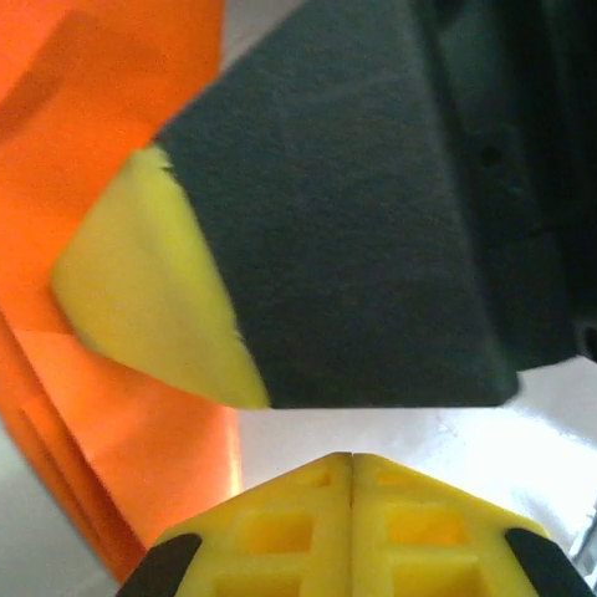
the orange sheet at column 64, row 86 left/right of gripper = Left.
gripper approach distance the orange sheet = 2.1 centimeters.
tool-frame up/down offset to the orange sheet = Up by 6.9 centimeters.
